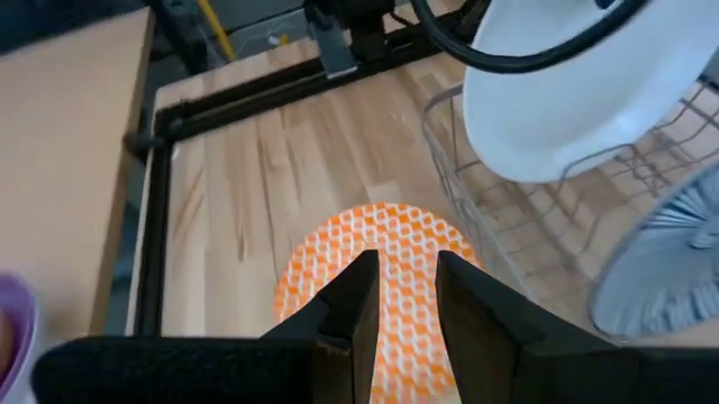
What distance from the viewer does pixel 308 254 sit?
41.8 centimetres

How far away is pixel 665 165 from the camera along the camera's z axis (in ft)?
1.353

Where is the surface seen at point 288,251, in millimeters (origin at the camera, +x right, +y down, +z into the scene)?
(-91, 56, 445)

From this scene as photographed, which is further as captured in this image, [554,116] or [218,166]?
[218,166]

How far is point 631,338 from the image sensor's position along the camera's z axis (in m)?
0.308

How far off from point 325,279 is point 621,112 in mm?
337

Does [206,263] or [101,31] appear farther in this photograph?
[101,31]

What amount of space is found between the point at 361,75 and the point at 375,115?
102 mm

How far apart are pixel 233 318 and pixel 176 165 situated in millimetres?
304

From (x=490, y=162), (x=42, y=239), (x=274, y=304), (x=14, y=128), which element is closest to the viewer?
(x=490, y=162)

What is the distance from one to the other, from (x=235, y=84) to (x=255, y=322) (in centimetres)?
45.4

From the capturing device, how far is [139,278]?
0.445 m

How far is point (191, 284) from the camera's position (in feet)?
1.465

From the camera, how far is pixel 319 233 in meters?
0.429

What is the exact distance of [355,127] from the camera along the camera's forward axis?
1.806ft

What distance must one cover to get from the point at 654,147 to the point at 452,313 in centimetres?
48.4

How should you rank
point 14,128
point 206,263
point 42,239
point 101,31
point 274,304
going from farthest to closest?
point 101,31 > point 14,128 > point 42,239 > point 206,263 > point 274,304

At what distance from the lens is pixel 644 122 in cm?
33.1

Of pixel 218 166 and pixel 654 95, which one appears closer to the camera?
pixel 654 95

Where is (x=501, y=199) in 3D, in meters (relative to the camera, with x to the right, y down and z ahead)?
(0.163, -0.008, 0.426)

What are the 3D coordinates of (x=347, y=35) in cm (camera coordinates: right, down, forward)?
(-2.8, -32.3, 68.6)

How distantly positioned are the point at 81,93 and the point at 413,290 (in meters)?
0.900

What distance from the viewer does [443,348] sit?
1.104ft
